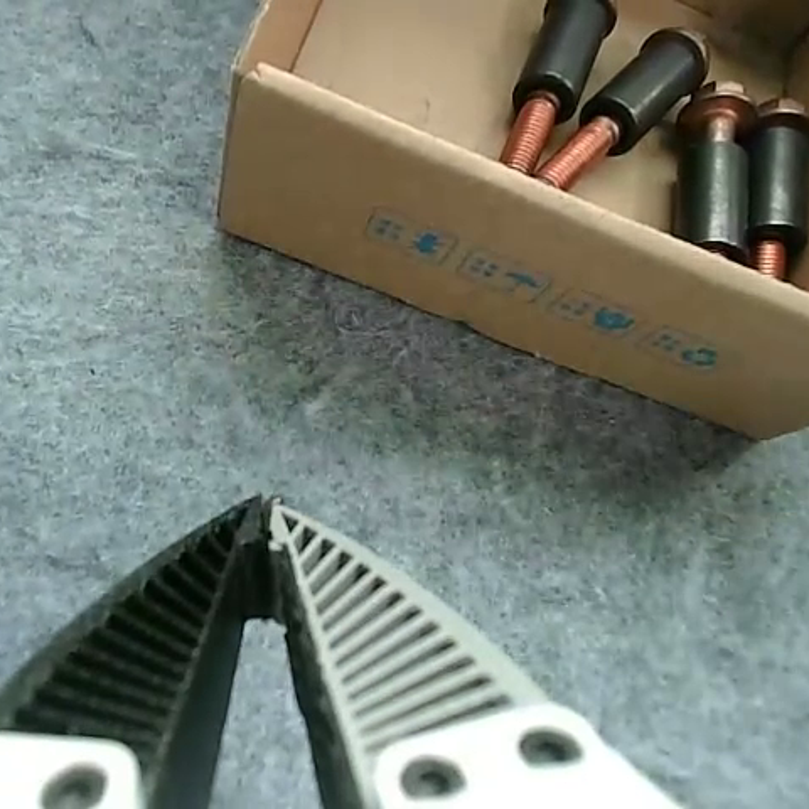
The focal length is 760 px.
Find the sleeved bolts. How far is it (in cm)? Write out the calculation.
Location: (617, 105)
Edges: (601, 90), (646, 134)
Span in the image = √((646 − 601)² + (134 − 90)²) = 63 px
True span ≈ 1.7 cm
Depth = focal length × true span / span in the image = 760 × 1.7 / 63 = 20.5 cm
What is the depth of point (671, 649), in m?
0.17
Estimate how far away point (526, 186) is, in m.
0.14
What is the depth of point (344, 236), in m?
0.17
